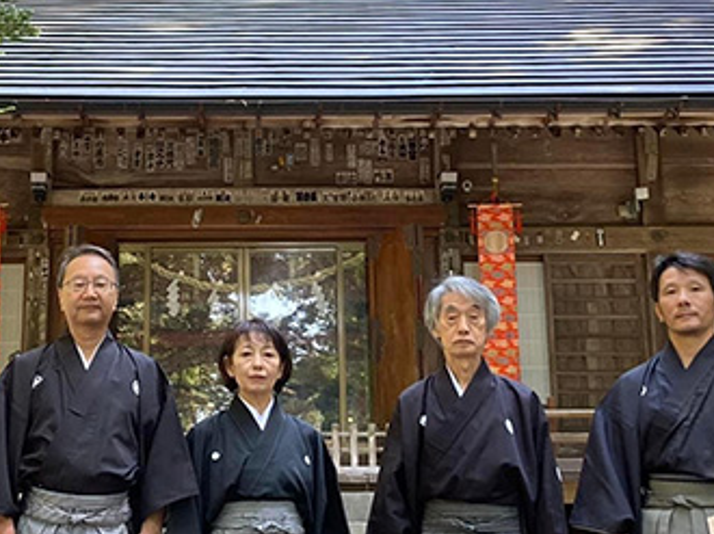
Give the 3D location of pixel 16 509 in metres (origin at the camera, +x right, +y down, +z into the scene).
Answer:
(-0.89, 0.63, 2.94)

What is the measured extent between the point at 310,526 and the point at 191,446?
0.40 metres

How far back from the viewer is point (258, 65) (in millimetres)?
8935

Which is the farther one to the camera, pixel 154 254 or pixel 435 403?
pixel 154 254

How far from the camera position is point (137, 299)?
9476 millimetres

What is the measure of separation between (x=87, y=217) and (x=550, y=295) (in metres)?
3.72

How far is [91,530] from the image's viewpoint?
297cm

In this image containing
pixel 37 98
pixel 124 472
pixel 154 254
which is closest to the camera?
pixel 124 472

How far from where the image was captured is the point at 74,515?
9.70ft

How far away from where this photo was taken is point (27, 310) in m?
8.80

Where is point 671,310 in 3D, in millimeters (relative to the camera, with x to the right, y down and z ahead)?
(833, 114, 3129)

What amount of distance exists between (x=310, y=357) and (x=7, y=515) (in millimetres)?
6642

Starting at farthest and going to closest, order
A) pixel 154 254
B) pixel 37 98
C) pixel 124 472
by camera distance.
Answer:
pixel 154 254, pixel 37 98, pixel 124 472

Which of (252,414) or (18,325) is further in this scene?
(18,325)

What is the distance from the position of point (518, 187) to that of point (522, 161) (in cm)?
23

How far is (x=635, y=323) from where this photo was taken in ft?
30.4

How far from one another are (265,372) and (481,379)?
1.95 feet

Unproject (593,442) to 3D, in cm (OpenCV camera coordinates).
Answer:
(63, 47, 312)

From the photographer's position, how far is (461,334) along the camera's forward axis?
124 inches

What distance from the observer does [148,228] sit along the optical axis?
357 inches

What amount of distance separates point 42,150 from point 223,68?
158 cm

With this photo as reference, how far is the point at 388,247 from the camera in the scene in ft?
30.7

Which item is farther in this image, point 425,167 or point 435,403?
point 425,167
